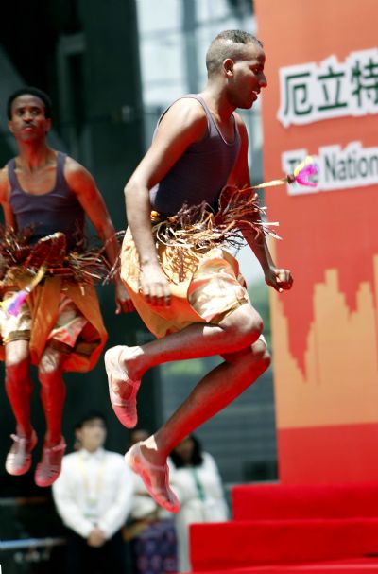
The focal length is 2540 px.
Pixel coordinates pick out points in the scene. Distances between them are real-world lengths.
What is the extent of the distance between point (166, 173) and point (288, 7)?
14.8 ft

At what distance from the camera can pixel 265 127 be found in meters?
13.9

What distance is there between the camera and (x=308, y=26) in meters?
13.6

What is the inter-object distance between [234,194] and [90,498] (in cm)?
667

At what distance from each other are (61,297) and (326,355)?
2.56m

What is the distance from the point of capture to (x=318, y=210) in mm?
13586

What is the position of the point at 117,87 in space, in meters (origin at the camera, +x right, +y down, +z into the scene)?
(-0.60, -1.68, 21.44)

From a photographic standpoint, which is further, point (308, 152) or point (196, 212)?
point (308, 152)

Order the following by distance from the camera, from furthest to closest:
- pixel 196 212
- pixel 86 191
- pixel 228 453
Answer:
pixel 228 453 > pixel 86 191 > pixel 196 212

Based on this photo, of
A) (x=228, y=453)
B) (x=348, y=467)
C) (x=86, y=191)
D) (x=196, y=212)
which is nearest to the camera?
(x=196, y=212)

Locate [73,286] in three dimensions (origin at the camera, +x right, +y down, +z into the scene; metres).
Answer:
(-0.52, 0.00, 11.43)

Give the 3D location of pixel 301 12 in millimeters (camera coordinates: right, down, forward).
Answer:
(606, -1472, 13656)

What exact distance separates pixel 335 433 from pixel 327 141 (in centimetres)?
156

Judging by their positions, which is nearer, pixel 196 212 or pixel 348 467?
pixel 196 212

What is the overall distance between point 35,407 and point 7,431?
0.31m

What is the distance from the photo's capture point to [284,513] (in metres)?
13.0

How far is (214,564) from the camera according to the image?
1221cm

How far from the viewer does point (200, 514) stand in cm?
1630

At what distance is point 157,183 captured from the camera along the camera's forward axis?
373 inches

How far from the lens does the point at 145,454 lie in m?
9.53

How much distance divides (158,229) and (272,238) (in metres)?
4.30

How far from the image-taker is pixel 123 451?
20922 millimetres

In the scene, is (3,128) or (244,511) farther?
(3,128)
